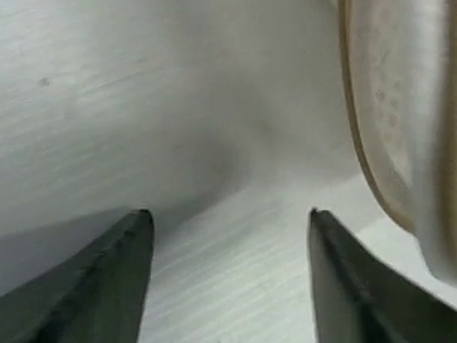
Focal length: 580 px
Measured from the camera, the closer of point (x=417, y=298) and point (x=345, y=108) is point (x=417, y=298).
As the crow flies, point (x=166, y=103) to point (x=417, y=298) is 0.080 metres.
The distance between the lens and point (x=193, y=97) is 0.150 metres.
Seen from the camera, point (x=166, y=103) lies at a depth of 0.147 metres.
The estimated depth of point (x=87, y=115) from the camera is 0.136 metres.
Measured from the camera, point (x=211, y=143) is 0.158 metres away.
